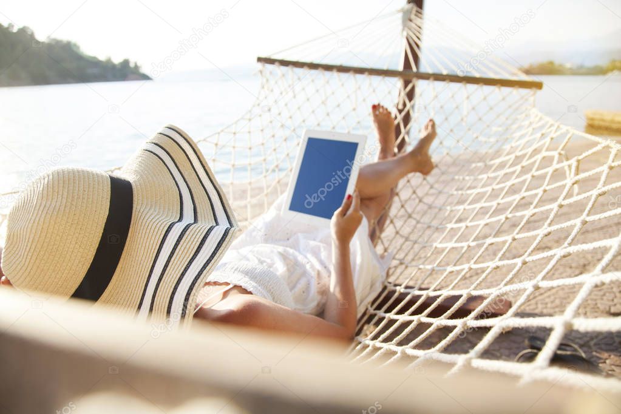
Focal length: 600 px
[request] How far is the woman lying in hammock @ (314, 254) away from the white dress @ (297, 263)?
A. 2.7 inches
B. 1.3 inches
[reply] A
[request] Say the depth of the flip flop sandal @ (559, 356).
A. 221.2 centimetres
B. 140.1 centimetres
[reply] B
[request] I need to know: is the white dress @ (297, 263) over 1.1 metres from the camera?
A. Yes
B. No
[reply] A
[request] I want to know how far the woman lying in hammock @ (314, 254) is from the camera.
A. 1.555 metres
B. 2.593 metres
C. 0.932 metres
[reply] A
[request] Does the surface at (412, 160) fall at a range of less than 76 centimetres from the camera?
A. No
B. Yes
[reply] A
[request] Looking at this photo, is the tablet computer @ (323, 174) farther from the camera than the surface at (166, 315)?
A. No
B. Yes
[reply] B
